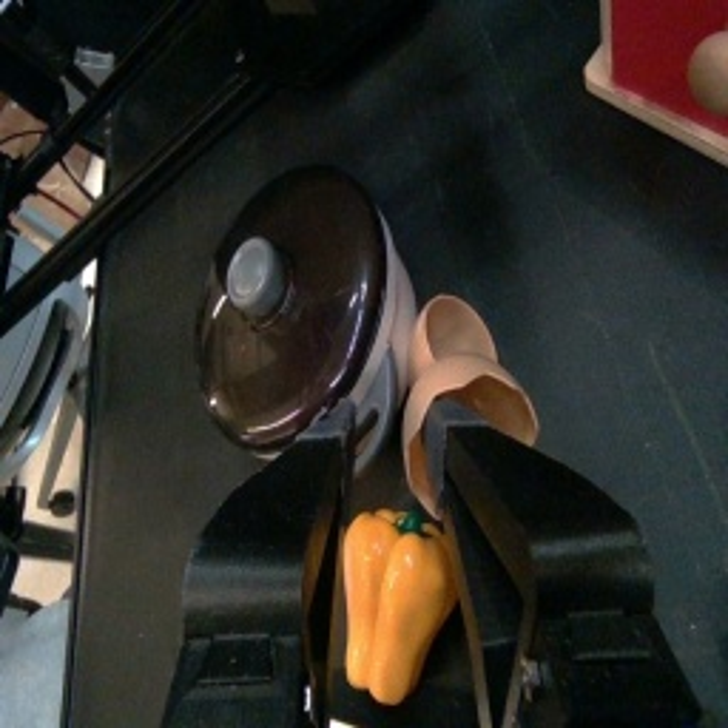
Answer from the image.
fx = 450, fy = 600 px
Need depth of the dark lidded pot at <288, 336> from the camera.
Roughly 20.1 centimetres
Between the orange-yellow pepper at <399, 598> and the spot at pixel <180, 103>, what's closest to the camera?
The orange-yellow pepper at <399, 598>
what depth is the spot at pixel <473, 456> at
Roughly 10.4 centimetres
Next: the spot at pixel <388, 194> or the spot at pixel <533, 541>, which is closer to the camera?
The spot at pixel <533, 541>
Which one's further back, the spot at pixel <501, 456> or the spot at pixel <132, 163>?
The spot at pixel <132, 163>
